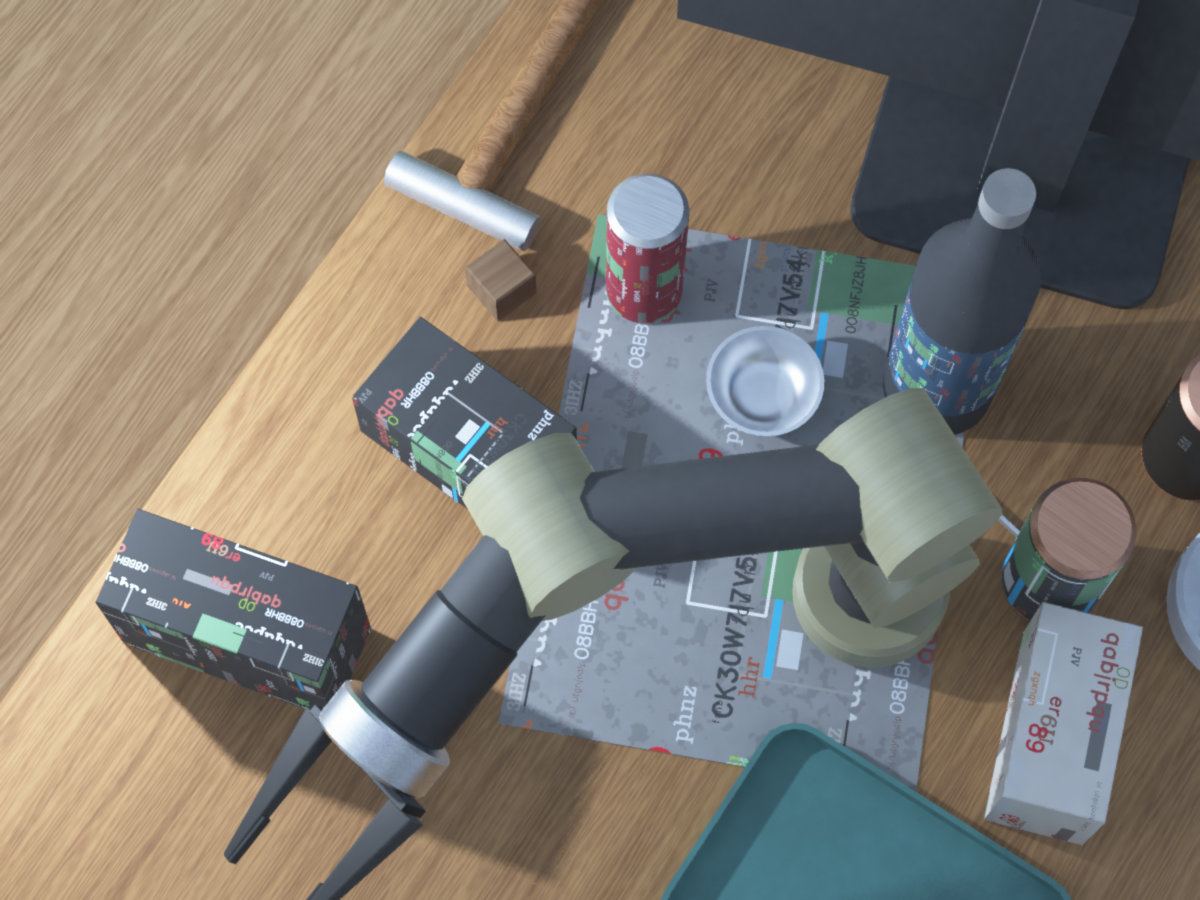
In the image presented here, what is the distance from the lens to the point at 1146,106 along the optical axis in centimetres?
157.8

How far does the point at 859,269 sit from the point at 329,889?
578 millimetres

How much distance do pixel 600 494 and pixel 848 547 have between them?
0.166m

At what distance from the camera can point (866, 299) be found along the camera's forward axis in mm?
1680

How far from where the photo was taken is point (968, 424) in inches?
64.39

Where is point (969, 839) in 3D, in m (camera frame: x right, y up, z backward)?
(0.236, -0.249, -1.550)

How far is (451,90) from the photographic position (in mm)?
1735

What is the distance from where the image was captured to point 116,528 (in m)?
2.281

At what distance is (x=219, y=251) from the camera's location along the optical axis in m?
2.378

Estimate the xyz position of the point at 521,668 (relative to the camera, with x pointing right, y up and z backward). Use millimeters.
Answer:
(-52, -143, -1590)

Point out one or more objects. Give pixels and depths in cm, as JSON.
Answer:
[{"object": "can", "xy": [646, 247], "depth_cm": 155.0}]

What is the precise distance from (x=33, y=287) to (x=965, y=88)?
109.0 centimetres

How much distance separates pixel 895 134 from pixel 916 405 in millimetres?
394

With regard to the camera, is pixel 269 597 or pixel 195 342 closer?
pixel 269 597

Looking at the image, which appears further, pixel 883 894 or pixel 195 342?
pixel 195 342

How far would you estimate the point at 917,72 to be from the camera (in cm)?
162.6

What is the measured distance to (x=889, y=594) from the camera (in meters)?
1.447

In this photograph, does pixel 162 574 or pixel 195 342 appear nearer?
pixel 162 574
